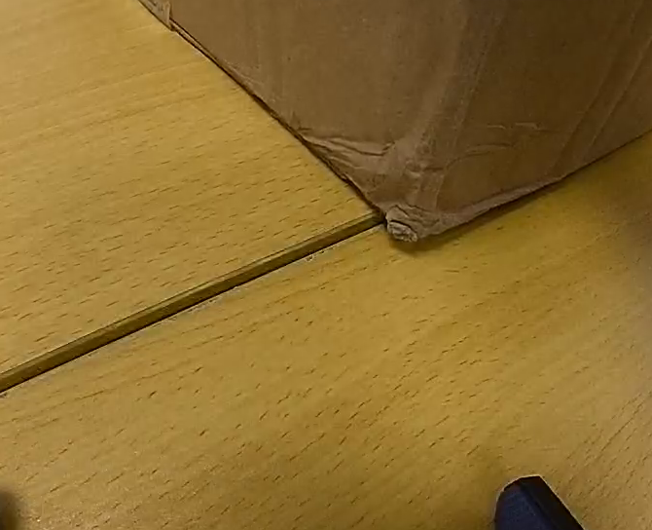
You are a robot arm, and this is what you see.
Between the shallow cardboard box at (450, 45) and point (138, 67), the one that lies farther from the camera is point (138, 67).
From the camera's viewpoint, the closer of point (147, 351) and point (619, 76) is point (147, 351).
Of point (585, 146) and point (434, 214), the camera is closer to point (434, 214).
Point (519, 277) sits 6.0 inches from the camera.
